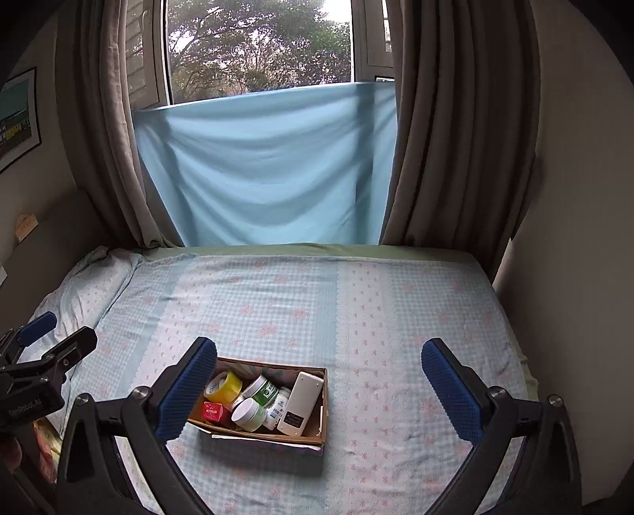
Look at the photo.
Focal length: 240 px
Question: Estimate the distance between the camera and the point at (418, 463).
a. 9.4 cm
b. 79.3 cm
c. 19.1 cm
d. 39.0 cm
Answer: d.

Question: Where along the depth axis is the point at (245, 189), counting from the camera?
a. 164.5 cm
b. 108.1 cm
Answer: b.

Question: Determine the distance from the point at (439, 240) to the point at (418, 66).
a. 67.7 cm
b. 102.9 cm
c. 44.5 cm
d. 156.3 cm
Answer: a.

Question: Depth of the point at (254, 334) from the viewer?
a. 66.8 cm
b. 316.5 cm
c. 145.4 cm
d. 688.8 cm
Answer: a.

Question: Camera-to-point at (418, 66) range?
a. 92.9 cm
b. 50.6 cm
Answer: b.

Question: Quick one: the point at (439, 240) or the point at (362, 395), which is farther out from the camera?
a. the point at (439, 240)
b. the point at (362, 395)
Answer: a.

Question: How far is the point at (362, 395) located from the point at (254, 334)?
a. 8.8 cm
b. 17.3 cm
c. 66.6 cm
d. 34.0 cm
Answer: d.

